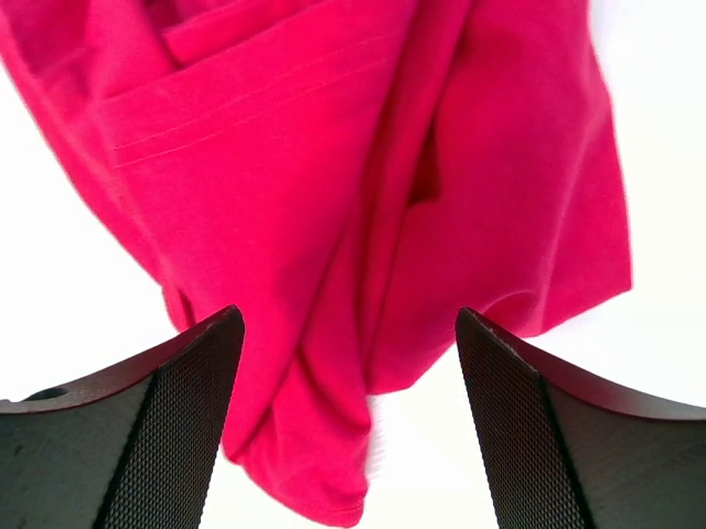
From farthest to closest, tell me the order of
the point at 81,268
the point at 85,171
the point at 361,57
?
1. the point at 81,268
2. the point at 85,171
3. the point at 361,57

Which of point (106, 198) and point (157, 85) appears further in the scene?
point (106, 198)

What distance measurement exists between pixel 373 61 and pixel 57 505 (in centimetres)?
13.4

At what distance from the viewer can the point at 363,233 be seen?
0.571 ft

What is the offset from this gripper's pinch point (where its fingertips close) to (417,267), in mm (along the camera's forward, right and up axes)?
(23, 28, 17)

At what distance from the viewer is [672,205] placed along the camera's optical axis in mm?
209

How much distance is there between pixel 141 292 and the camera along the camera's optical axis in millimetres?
239

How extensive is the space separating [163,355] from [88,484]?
0.037 meters

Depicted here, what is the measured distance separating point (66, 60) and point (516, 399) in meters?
0.202

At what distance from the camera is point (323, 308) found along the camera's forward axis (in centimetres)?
17.9

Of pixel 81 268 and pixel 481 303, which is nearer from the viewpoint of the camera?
pixel 481 303

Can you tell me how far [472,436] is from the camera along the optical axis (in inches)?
9.43

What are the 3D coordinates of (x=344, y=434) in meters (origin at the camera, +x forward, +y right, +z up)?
(0.205, -0.005, -0.081)

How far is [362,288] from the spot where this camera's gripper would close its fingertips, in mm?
35

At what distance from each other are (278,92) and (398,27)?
1.72 inches

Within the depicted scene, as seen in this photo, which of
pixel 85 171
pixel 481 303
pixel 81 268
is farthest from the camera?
pixel 81 268

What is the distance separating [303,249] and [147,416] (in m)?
0.094

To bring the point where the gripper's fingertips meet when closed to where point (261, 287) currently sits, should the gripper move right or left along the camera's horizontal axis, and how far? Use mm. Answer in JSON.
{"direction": "left", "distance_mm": 35}

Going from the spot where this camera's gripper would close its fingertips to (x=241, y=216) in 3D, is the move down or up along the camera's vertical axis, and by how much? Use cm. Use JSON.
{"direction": "up", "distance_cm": 3.6}

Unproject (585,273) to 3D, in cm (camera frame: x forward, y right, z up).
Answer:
(20.0, 10.7, -0.5)

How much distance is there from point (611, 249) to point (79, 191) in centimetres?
25.9

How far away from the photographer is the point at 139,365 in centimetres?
9.3

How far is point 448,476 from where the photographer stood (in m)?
0.246

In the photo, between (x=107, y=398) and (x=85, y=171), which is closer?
(x=107, y=398)

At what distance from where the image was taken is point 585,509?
0.069 meters

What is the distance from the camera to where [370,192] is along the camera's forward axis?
0.552 ft

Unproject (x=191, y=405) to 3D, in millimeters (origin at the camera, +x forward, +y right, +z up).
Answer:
(103, -39, -34)
